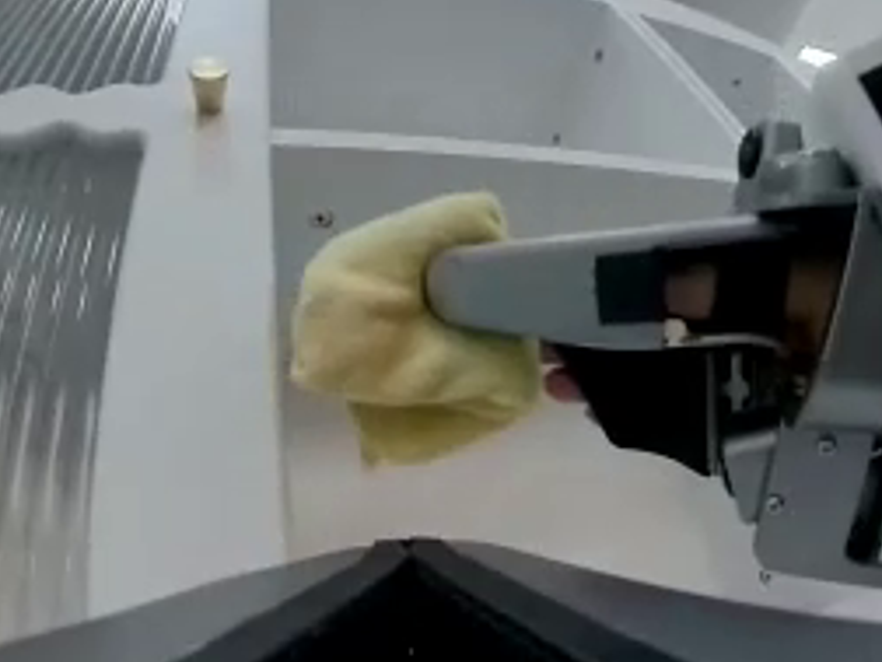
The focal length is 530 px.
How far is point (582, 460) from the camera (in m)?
0.460
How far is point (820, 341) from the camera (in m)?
0.106
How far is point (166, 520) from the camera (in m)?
0.137
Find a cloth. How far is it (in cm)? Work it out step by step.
Location: (407, 323)
Edge pixels: (378, 218), (438, 456)
Apparent size = √((438 - 378)² + (456 - 218)²) = 245 px
Real size ≈ 8.7 cm
Distance from the camera = focal length × real size / apparent size = 530 × 8.7 / 245 = 18.8 cm
